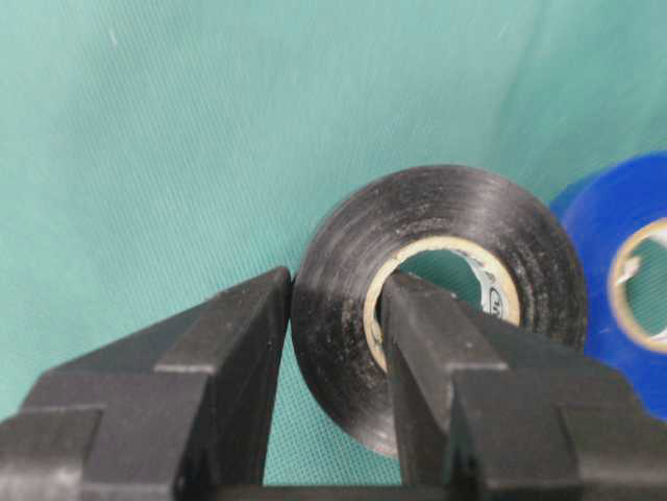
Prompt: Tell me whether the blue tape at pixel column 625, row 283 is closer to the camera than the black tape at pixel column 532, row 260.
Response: no

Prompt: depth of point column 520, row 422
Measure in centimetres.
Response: 7.8 centimetres

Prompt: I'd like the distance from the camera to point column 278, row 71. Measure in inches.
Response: 7.6 inches

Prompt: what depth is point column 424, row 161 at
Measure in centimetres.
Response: 19.9 centimetres

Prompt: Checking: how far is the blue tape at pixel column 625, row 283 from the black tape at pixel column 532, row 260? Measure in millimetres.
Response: 80 millimetres

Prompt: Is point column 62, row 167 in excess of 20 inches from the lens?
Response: no

